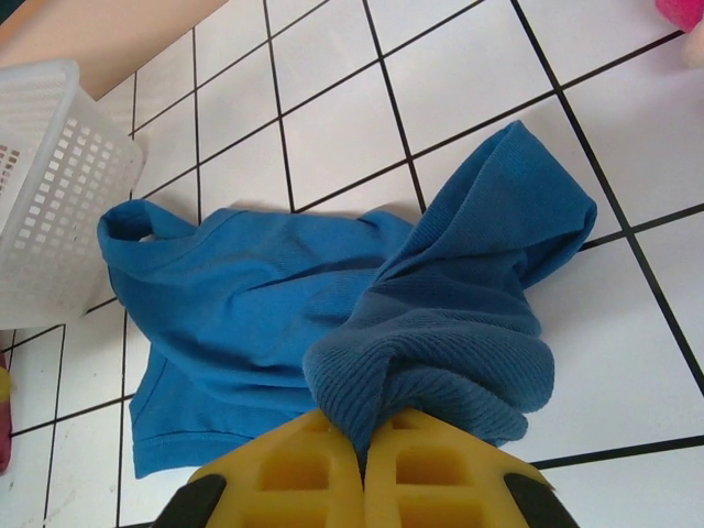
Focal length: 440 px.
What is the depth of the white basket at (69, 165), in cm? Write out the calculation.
Actual size ≈ 23.5 cm
Edges: (71, 61), (71, 319)
Size in pixels = 319 - 61 = 258 px
Depth = focal length * actual size / size in pixels = 440 * 23.5 / 258 = 40.1 cm
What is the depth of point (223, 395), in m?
0.298
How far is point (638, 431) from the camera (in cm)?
19.8
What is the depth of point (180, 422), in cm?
31.9
